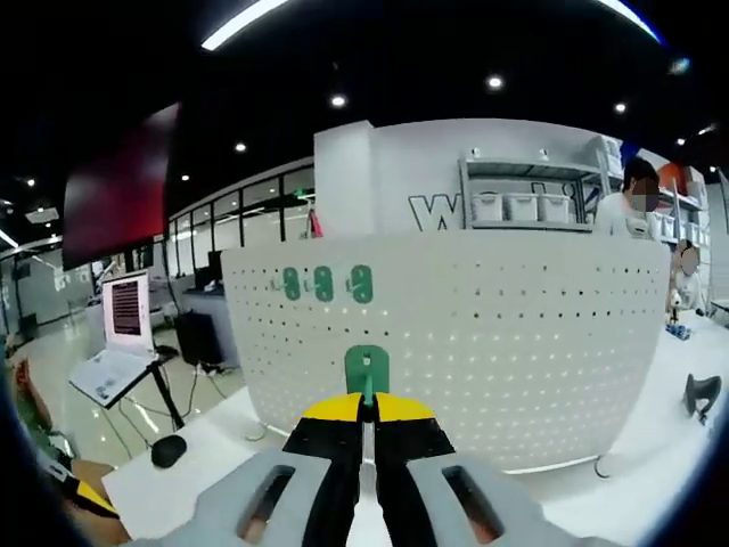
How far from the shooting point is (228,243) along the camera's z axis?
423.1 centimetres

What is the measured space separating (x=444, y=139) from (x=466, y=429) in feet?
9.329

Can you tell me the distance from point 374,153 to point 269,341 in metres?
2.679

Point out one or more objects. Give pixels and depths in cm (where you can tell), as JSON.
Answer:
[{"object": "white perforated mounting plate", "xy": [478, 331], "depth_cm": 24.0}, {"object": "green hook", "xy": [368, 380], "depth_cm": 11.9}, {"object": "seated person", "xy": [632, 205]}]

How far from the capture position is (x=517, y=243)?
0.210 meters

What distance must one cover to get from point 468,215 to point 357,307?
1873 millimetres

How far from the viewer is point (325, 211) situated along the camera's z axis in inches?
105.09

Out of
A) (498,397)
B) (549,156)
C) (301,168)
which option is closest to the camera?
(498,397)

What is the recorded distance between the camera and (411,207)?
2.580m

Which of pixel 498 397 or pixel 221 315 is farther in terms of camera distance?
pixel 221 315

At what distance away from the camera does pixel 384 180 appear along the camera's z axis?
2.633 metres

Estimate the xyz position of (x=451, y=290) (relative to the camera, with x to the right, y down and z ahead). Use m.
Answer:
(0.088, 0.009, 0.244)

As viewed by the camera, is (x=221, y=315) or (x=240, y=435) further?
(x=221, y=315)

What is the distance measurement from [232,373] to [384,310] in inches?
93.55

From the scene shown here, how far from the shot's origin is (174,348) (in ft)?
7.447

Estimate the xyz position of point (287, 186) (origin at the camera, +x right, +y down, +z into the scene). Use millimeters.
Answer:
(-1336, -1579, 3602)

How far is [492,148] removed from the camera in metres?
2.139

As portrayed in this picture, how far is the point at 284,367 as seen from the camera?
35.3cm
